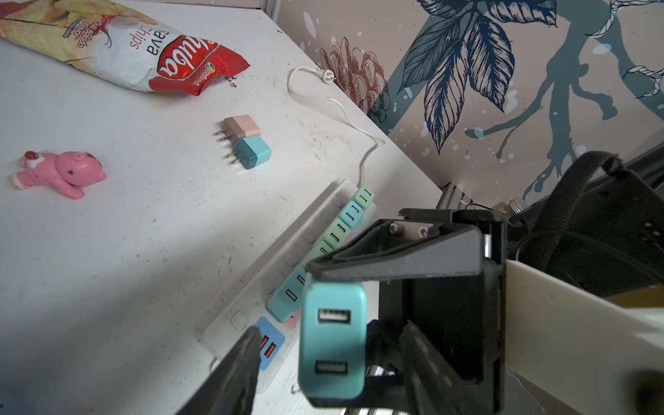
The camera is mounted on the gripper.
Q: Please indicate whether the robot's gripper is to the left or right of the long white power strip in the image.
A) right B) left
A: A) right
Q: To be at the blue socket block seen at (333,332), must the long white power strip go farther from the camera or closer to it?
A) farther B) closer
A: B) closer
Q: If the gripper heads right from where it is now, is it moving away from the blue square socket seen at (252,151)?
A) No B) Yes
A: B) Yes
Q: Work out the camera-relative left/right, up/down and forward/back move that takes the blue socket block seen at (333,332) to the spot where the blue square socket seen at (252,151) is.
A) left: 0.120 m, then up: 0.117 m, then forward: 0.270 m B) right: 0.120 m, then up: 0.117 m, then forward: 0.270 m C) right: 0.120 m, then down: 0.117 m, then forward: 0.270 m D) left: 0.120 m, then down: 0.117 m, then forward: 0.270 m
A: A) left: 0.120 m, then up: 0.117 m, then forward: 0.270 m
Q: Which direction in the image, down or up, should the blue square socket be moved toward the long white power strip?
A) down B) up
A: A) down
